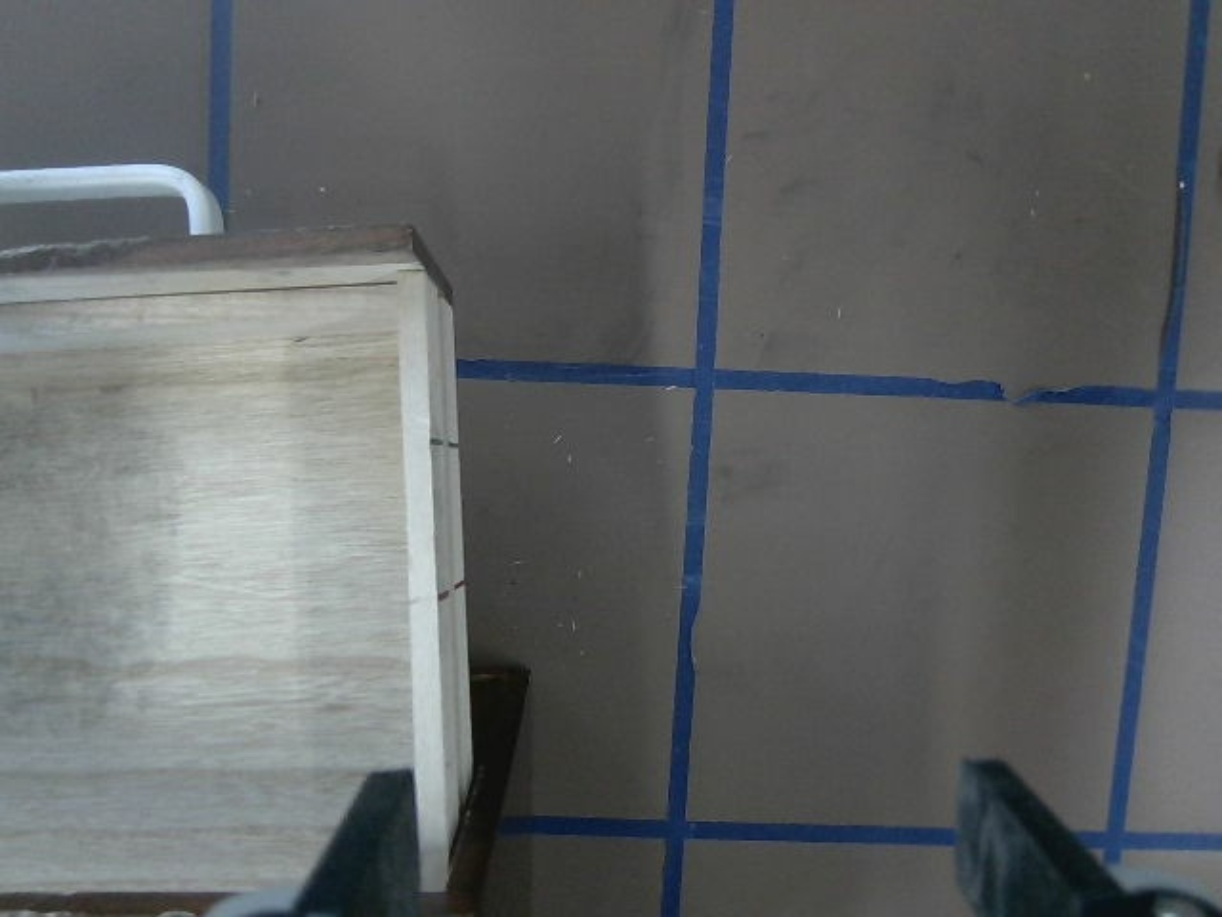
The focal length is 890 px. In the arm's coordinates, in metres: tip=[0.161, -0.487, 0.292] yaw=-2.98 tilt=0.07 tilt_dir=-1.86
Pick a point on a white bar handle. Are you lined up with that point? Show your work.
White bar handle: pixel (86, 182)
Spot straight below the gripper: (625, 551)
Error right in the image ~ -0.186 m
Error up in the image ~ 0.152 m
Image right, in the arm's axes = (cos(yaw), sin(yaw)) = (cos(-2.98), sin(-2.98)) = (-0.987, -0.161)
Image up, in the arm's axes = (-sin(yaw), cos(yaw)) = (0.161, -0.987)
Move = error right * image right + error up * image up = -0.186 * (-0.987, -0.161) + 0.152 * (0.161, -0.987) = (0.208, -0.120) m
New position = tip + move = (0.161, -0.487) + (0.208, -0.120) = (0.369, -0.607) m
Length of the move = sqrt(0.208**2 + (-0.120)**2) = 0.240 m
Lined up (within 0.02 m)? 0.240 >= 0.02, so no
